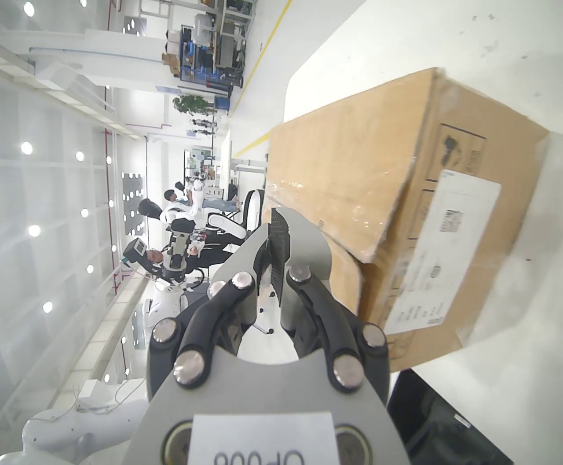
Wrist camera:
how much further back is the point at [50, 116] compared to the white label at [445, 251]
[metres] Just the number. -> 4.05
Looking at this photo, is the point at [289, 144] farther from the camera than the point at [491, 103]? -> yes
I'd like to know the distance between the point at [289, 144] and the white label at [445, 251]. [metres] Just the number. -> 0.22
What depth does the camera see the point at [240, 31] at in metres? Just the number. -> 3.93
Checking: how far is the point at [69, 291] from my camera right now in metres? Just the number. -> 4.86
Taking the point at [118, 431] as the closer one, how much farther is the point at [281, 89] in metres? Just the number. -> 1.91
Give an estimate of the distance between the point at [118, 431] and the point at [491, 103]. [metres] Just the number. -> 0.85
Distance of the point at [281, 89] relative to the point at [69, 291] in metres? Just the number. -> 6.43
